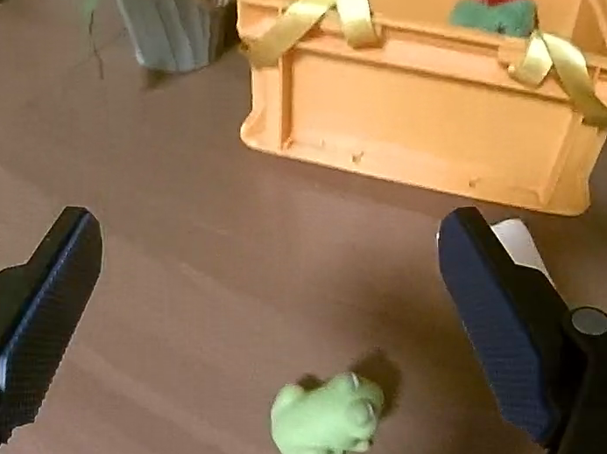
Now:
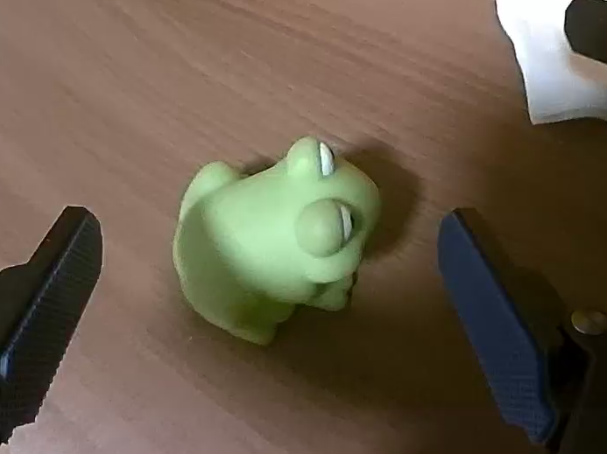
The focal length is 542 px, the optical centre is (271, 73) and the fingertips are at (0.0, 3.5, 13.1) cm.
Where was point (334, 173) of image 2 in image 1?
[360, 385]
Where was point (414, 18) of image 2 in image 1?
[386, 267]
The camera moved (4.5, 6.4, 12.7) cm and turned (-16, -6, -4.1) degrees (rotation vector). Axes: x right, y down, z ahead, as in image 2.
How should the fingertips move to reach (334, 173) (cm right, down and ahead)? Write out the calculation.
Match in image 1: (360, 385)
Lens distortion: too large to triangulate
Estimated depth ~ 13.3 cm
Right of the camera = (x - centre x) * depth / focal length = (334 - 271) * 13.3 / 542 = 1.5 cm
Down from the camera = (y - centre y) * depth / focal length = (173 - 73) * 13.3 / 542 = 2.5 cm
From the fingertips = (right, down, depth) - fingertips = (1.5, 2.5, 13.3) - (0.0, 3.5, 13.1) = (1.5, -1.0, 0.2) cm
Would closing now pinch that exact spot? yes
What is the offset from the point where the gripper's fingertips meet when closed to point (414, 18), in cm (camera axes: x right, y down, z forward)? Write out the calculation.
Match in image 1: (386, 267)
Lens distortion: too large to triangulate
Estimated depth ~ 22.8 cm
Right of the camera ~ 6.2 cm
Down from the camera ~ -2.4 cm
From the fingertips = (right, down, depth) - fingertips = (6.2, -2.4, 22.8) - (0.0, 3.5, 13.1) = (6.2, -5.9, 9.7) cm
Would closing now pinch that exact spot? no
